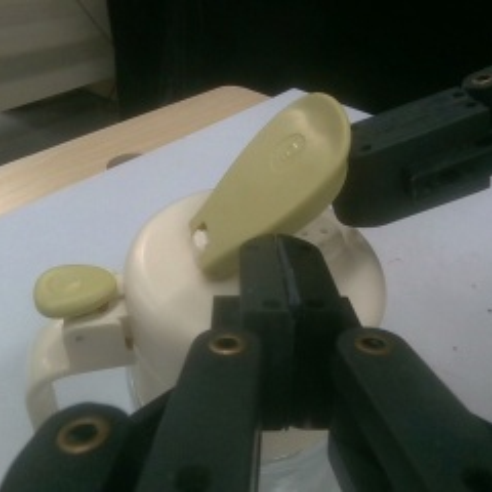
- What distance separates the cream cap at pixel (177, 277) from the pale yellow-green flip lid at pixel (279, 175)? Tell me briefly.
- approx 3.5 cm
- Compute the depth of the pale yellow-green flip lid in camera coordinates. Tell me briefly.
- Roughly 10.3 cm from the viewpoint.
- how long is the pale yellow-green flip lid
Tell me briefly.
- It measures roughly 5.2 cm.
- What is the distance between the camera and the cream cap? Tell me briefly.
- Close to 10.8 cm.
